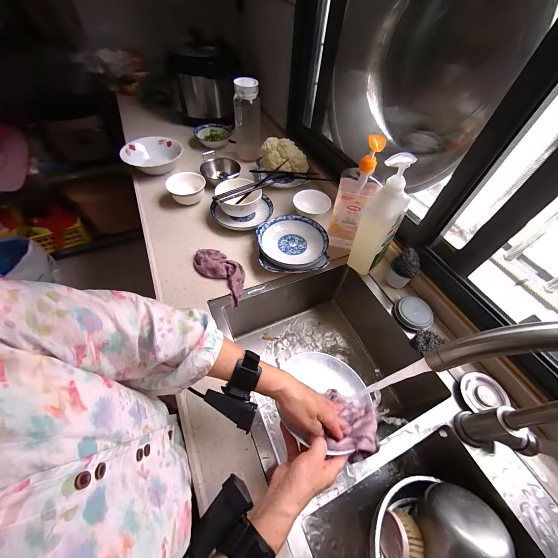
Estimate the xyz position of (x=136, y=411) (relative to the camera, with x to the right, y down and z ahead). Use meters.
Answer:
(-0.160, 0.149, 0.276)

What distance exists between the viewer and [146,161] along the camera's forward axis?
839 mm

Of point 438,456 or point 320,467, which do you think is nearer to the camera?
point 320,467

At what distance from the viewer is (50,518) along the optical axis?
0.16 metres

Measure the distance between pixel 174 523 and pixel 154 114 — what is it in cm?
138.4

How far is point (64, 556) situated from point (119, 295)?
0.696 ft

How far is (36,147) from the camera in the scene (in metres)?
1.17

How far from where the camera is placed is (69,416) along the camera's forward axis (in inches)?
7.62

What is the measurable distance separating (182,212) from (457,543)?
90.1 centimetres

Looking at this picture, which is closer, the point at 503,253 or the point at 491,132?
the point at 491,132

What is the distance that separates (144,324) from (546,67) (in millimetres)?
614

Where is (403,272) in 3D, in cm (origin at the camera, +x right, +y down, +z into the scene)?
(28.4, -1.4, 55.9)

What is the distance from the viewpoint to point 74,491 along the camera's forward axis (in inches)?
7.09

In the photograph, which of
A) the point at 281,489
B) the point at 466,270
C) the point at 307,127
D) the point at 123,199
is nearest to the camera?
the point at 281,489

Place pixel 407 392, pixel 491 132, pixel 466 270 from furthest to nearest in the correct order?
pixel 407 392 > pixel 466 270 > pixel 491 132

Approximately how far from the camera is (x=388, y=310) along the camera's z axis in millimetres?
598

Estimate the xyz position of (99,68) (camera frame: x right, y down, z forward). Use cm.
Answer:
(-77.2, -90.5, 105.6)

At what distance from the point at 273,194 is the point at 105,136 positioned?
37.68 inches

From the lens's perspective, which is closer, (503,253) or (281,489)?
(281,489)

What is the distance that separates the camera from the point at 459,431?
17.77 inches

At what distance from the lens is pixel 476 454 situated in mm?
435

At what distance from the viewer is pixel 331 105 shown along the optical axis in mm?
835

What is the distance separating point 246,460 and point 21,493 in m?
0.31
